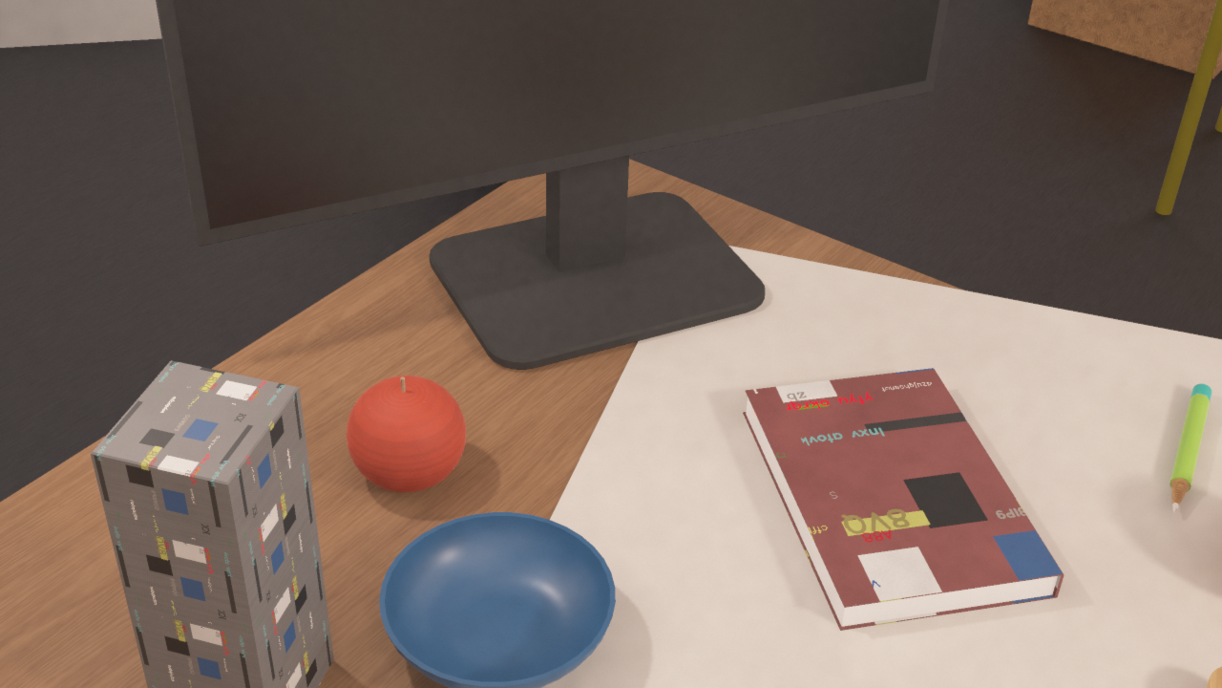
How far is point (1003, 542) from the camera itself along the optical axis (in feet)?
2.895

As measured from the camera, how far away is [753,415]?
3.224 ft

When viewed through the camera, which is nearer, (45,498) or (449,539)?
(449,539)

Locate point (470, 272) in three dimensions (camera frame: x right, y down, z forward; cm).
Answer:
(-10.5, -5.3, 111.0)

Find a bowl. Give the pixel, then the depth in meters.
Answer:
(497, 601), 0.855 meters

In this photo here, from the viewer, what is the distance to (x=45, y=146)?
2765mm

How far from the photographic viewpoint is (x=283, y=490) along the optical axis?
711mm

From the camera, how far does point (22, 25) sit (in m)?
3.063

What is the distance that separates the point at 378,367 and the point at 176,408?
346mm

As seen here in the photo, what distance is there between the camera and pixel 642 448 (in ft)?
3.187

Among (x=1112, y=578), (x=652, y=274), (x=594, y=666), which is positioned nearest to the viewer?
(x=594, y=666)

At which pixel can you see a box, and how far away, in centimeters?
[217, 532], 67.3 centimeters

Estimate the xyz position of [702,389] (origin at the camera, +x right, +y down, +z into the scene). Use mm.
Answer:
(63, 31, 1022)

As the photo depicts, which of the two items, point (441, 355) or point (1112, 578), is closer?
point (1112, 578)

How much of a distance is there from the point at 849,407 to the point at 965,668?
0.208 meters

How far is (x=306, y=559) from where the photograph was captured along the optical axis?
0.757 meters

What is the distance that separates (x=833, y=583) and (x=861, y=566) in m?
0.023

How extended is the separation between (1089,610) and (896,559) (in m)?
0.117

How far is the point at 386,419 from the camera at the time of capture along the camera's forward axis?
0.893 m
